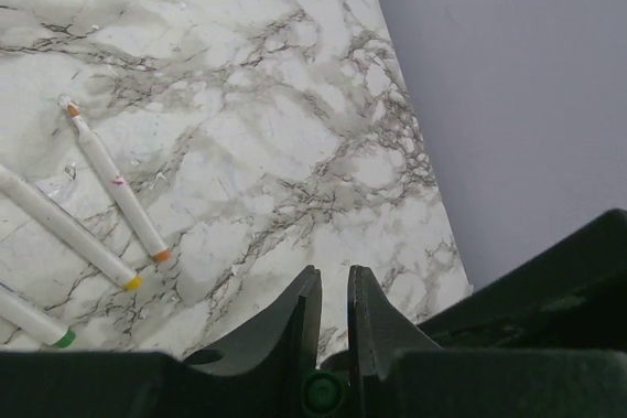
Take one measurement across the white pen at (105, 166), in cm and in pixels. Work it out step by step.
True span ≈ 12.0 cm
Edge pixels: (61, 96), (164, 260)
Span in pixels = √((164 − 61)² + (260 − 96)²) = 194 px
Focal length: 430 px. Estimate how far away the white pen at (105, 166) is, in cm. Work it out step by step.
Distance = focal length × true span ÷ span in pixels = 430 × 12.0 ÷ 194 = 26.6 cm
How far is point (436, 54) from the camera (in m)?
0.613
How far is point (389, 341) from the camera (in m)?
0.083
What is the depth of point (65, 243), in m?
0.257
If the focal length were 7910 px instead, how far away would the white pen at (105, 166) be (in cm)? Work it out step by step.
Distance = focal length × true span ÷ span in pixels = 7910 × 12.0 ÷ 194 = 489.3 cm
